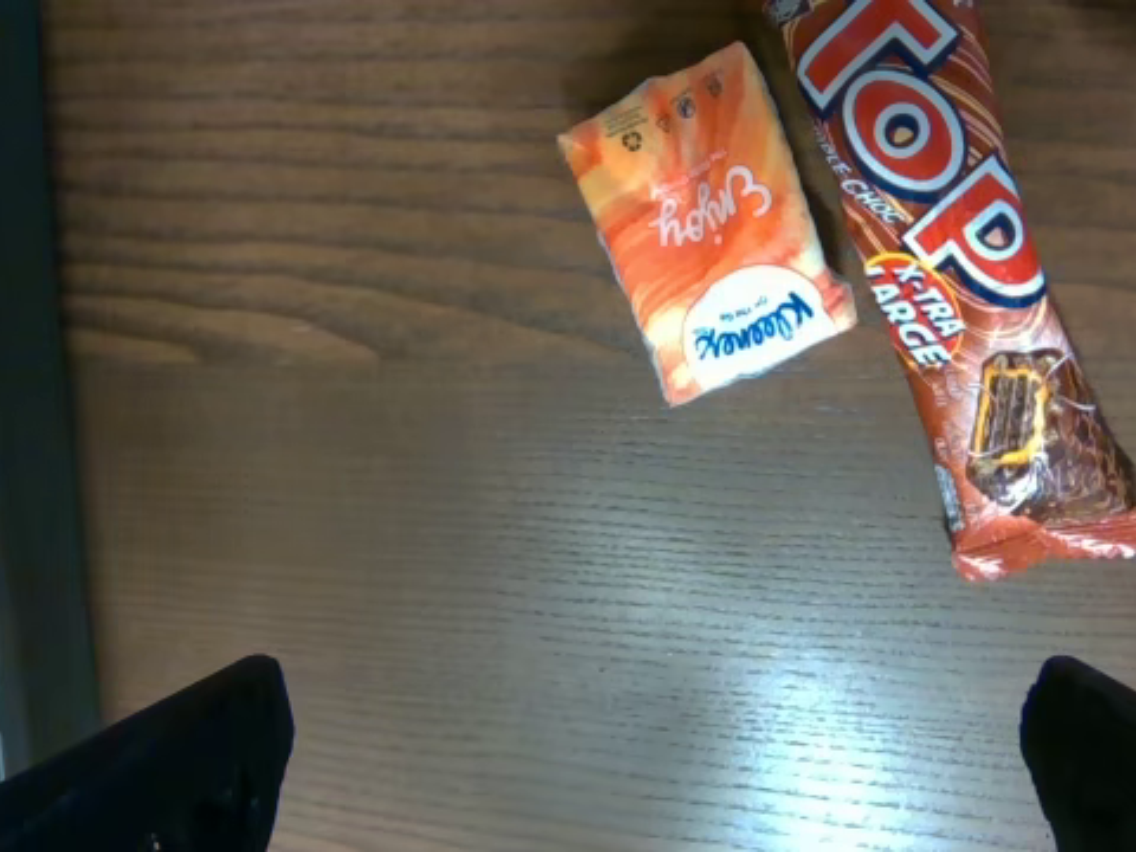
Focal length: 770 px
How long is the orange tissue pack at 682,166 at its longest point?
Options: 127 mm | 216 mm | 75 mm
75 mm
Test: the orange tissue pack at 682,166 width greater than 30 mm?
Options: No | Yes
Yes
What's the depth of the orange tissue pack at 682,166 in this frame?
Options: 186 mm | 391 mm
186 mm
